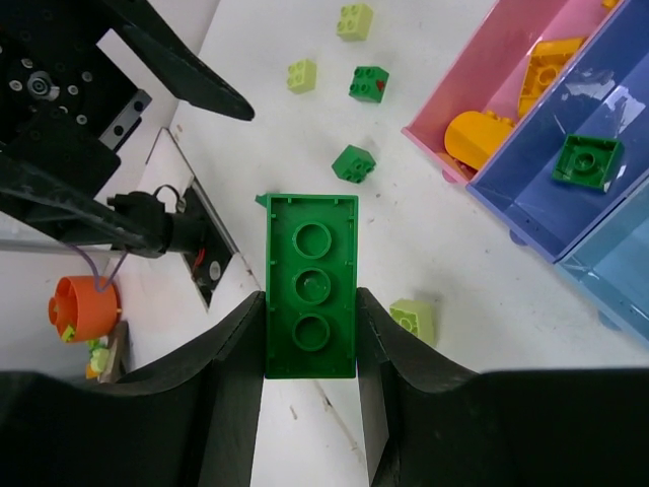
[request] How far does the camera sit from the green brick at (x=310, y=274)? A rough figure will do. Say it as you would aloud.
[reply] Fourteen centimetres.
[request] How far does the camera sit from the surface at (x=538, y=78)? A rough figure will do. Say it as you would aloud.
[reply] Twenty-nine centimetres.
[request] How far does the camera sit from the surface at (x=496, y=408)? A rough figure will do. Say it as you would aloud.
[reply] Three centimetres.
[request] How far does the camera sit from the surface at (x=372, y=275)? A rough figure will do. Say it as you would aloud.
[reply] Forty-one centimetres.
